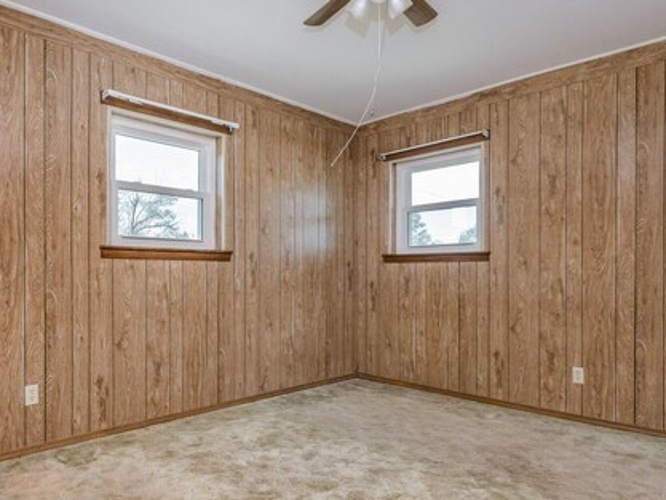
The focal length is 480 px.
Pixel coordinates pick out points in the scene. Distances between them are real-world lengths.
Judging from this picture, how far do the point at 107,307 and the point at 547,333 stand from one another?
3108 millimetres

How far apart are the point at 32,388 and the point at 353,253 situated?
3.07m

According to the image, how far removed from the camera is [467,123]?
4211mm

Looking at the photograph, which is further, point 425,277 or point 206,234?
point 425,277

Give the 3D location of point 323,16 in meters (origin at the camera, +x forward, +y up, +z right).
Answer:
(2.35, 1.09, -0.06)

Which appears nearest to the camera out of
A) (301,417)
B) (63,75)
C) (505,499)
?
(505,499)

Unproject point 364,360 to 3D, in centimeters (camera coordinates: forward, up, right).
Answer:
(475, -110, 30)

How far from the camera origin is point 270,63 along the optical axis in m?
3.50

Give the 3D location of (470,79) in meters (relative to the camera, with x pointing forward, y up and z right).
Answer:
(3.90, 1.30, 1.04)

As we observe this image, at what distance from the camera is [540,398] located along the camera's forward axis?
144 inches

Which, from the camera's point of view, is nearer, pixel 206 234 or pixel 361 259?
pixel 206 234

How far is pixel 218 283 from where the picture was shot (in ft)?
12.0

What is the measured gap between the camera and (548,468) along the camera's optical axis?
258cm

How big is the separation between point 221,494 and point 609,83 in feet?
11.7

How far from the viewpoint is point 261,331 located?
155 inches

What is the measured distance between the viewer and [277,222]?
13.6 feet

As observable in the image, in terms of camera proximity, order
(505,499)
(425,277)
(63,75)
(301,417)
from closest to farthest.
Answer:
1. (505,499)
2. (63,75)
3. (301,417)
4. (425,277)

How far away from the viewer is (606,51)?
3.49 m

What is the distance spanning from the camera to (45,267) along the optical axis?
2.70 m

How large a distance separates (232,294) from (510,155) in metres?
2.43

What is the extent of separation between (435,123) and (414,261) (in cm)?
122

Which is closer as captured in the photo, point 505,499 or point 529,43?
point 505,499

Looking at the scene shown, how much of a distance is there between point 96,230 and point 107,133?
2.08ft
